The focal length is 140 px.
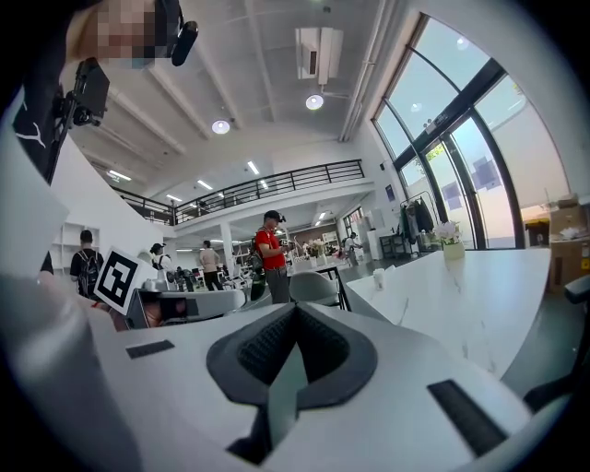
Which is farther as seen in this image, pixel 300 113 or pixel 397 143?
pixel 300 113

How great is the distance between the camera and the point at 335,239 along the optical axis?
21.686 ft

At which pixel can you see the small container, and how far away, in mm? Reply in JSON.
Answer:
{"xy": [378, 277], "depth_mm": 504}

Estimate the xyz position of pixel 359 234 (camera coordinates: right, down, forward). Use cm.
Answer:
(239.9, -0.7, 512.3)

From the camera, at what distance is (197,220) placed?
449.5cm

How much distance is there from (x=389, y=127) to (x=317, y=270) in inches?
179.33

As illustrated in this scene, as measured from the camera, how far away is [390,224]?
12.851ft

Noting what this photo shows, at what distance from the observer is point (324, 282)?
1.112 m

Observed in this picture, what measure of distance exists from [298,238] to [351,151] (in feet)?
14.574

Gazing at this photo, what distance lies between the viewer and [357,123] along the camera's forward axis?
4.015 meters

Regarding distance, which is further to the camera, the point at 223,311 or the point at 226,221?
the point at 226,221

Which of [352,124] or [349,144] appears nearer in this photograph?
[352,124]

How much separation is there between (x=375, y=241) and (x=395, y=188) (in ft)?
5.749

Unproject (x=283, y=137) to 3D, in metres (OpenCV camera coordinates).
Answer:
(-0.531, -3.824, 4.836)

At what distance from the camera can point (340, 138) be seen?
4.722 m

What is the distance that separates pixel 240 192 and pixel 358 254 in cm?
531.9

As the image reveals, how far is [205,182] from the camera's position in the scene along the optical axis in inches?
240.62

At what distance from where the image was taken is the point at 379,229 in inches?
167.44
